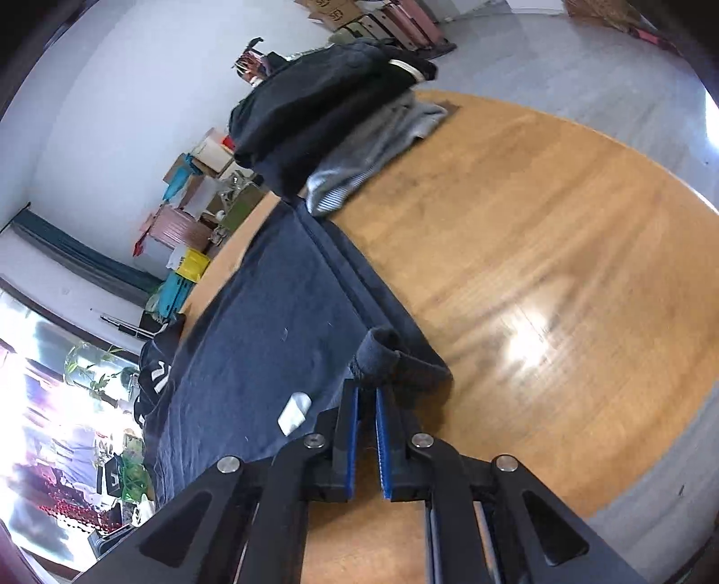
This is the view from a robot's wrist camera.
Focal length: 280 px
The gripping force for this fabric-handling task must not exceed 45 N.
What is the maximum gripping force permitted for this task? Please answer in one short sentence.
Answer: The maximum permitted gripping force is 45 N.
So how far away from us is the table at pixel 539,268 in this picture? Give it in inches.
Answer: 5.7 inches
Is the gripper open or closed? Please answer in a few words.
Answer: Nearly closed, with a narrow gap.
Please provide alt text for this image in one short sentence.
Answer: A two-fingered gripper reaches toward a dark blue cloth on a wooden table, with a pile of dark and grey fabric behind it.
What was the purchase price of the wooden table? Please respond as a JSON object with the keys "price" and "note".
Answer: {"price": null, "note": "The price of the table cannot be determined from the photo."}
